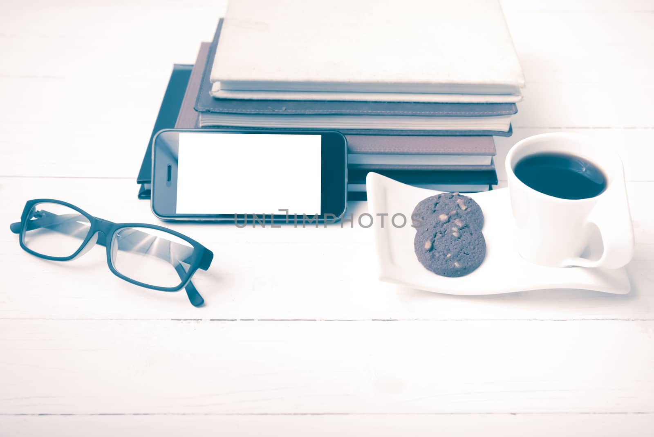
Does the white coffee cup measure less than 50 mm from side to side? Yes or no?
No.
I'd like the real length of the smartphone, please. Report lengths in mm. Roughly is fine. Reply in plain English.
The longest measurement of the smartphone is around 127 mm.
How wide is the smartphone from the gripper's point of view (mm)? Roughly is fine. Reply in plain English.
Side to side, the width of the smartphone is about 59 mm.
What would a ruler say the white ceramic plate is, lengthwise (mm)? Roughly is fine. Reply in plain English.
Taking its longest dimension, the white ceramic plate measures about 163 mm.
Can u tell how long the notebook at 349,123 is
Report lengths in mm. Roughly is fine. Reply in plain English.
The actual length of the notebook at 349,123 is close to 203 mm.
